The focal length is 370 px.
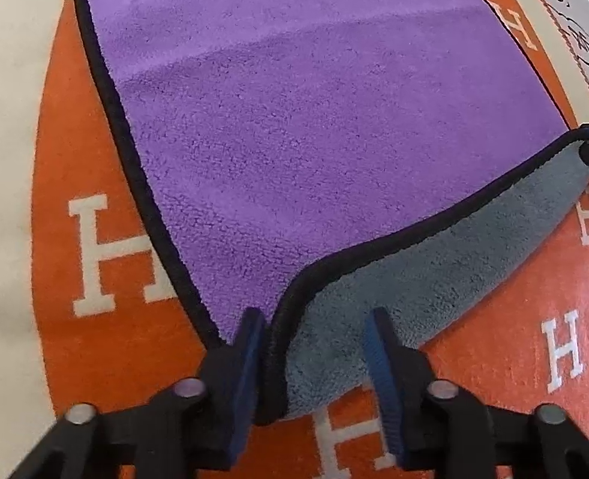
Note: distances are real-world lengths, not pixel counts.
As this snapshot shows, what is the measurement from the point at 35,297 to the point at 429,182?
0.178m

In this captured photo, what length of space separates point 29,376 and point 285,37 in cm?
18.9

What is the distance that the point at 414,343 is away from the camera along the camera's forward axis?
13.4cm

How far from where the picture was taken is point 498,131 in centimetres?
19.1

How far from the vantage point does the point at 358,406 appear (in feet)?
0.458

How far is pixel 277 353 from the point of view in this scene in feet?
0.347

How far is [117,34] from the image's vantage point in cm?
13.9

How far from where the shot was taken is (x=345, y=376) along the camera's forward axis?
4.72 inches

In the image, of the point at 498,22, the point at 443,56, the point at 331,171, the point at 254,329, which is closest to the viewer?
the point at 254,329

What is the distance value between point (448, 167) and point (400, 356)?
0.390 ft

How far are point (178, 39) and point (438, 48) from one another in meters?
0.153

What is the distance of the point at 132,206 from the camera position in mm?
132

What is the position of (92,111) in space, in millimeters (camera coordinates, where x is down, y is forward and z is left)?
(-54, 135, 87)

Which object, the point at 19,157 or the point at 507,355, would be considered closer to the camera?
the point at 19,157

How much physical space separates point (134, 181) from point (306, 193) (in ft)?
0.226

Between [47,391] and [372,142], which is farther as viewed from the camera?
[372,142]

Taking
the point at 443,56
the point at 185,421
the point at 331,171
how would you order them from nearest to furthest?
the point at 185,421
the point at 331,171
the point at 443,56

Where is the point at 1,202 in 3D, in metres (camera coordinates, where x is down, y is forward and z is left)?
(-0.014, 0.116, 0.121)

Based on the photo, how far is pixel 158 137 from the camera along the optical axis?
0.136 metres

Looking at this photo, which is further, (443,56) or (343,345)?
(443,56)

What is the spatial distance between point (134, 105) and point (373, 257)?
0.115 metres

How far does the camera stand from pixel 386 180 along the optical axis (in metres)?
0.160

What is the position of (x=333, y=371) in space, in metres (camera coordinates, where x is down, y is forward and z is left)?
(0.044, 0.117, -0.013)
